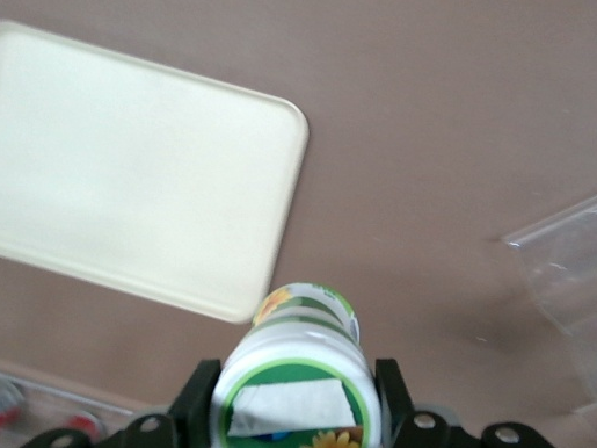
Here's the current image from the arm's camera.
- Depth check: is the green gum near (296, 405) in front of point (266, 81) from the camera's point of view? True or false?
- true
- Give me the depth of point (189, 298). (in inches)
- Close to 21.8 inches.
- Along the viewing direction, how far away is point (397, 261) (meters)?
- Roughly 0.520 meters from the viewpoint.
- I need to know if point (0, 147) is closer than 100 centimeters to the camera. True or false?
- true
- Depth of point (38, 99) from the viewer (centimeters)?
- I'd estimate 53.5 centimeters.
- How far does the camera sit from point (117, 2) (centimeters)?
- 50.9 centimeters or so.
